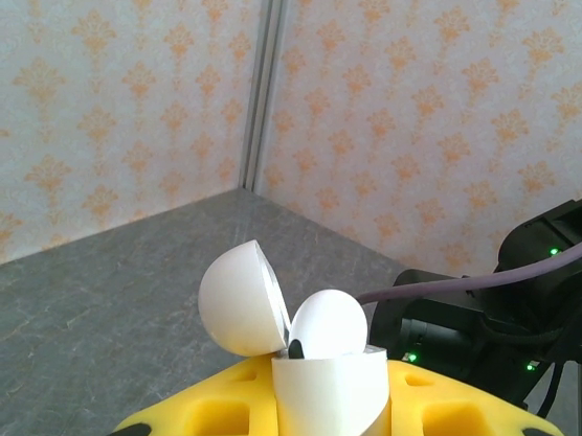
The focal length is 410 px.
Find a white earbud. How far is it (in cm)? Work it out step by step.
Position in the image: (329, 327)
Endpoints: (292, 324), (366, 324)
Size in pixels = 366 - 292 = 74 px
Real size: about 1.5 cm
Distance from the camera = focal length * real size / size in pixels = 410 * 1.5 / 74 = 8.3 cm
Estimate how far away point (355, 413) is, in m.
0.066
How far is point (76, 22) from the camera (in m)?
0.518
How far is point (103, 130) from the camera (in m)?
0.606
